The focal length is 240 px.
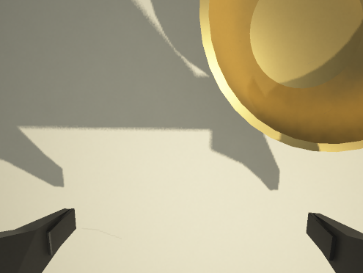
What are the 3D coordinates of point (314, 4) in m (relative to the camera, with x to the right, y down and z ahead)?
(0.057, -0.056, 0.105)

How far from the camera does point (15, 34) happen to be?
11.6cm

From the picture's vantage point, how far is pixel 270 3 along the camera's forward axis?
10.5 centimetres

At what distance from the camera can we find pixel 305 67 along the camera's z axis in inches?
4.30

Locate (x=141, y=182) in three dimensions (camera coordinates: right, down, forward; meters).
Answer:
(-0.021, 0.024, 0.126)

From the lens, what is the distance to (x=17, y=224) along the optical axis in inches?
5.26

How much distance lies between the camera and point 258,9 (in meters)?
0.106

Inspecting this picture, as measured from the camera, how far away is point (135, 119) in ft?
0.396

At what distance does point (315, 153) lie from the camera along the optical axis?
0.120m

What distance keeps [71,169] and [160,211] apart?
5.1 centimetres

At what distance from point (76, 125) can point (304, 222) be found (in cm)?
12.9

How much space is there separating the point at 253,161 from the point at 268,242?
4.7cm

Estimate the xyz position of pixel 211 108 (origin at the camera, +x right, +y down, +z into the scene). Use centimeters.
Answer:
(1.4, -1.3, 11.8)

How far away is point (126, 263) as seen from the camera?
13.5cm

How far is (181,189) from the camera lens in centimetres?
12.6
